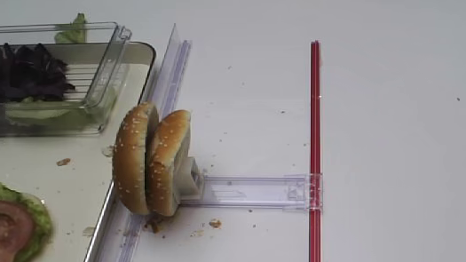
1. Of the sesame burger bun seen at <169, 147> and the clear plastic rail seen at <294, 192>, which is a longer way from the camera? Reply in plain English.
The clear plastic rail.
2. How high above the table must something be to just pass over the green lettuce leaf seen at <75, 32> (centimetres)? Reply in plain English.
It reaches 3.5 centimeters.
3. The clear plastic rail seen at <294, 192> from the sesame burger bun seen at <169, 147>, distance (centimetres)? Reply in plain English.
That's roughly 12.9 centimeters.
